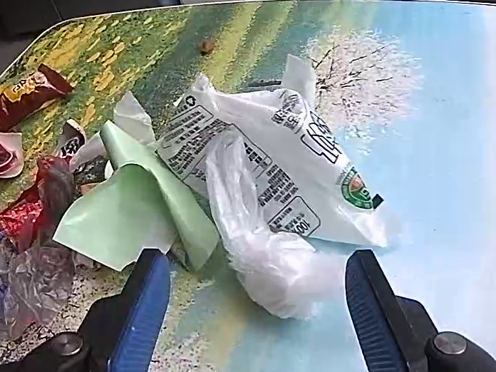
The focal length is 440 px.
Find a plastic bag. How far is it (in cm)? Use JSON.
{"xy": [282, 271], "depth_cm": 17.5}
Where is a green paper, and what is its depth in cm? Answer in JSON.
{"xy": [143, 207], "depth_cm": 21.4}
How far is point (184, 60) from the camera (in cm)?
36.4
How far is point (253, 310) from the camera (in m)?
0.196
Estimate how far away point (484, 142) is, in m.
0.232
